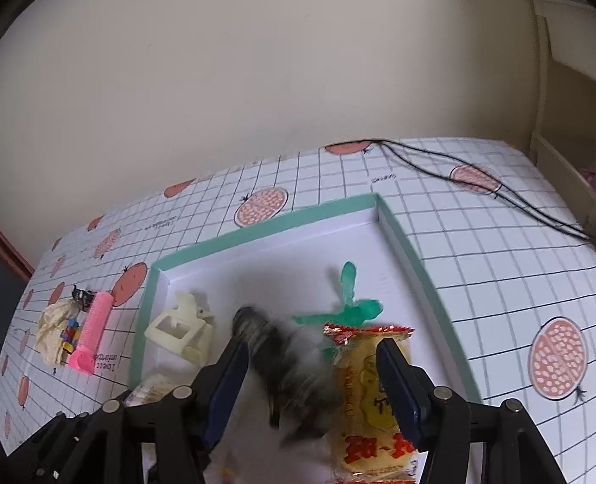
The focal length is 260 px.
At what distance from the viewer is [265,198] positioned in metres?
0.31

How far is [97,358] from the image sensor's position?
0.693 feet

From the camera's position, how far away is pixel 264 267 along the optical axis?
22.9cm

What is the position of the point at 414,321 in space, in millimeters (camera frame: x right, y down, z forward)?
(80, 53, 159)

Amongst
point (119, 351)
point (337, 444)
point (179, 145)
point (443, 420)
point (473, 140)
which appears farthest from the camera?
point (179, 145)

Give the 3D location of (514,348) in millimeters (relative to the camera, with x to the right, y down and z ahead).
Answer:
(151, 68, 121)

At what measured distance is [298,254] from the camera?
0.23 m

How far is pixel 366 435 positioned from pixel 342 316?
8.4cm

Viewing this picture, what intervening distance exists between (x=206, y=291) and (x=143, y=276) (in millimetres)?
121

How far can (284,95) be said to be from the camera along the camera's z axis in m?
0.35

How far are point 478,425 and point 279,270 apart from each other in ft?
0.62

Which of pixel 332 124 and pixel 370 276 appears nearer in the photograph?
pixel 370 276

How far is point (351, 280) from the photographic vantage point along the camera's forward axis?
0.19 meters

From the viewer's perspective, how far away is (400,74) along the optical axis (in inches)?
12.11

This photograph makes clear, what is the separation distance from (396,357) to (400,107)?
384mm

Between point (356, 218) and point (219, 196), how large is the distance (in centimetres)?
20.8

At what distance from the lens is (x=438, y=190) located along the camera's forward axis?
0.25 m

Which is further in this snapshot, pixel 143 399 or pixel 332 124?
pixel 332 124

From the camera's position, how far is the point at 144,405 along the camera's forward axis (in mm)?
64

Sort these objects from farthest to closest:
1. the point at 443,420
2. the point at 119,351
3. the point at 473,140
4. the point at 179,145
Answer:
the point at 179,145 > the point at 473,140 > the point at 119,351 > the point at 443,420

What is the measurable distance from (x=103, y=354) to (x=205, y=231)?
197 millimetres

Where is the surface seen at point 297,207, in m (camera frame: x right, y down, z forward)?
(-0.001, -0.038, 0.283)
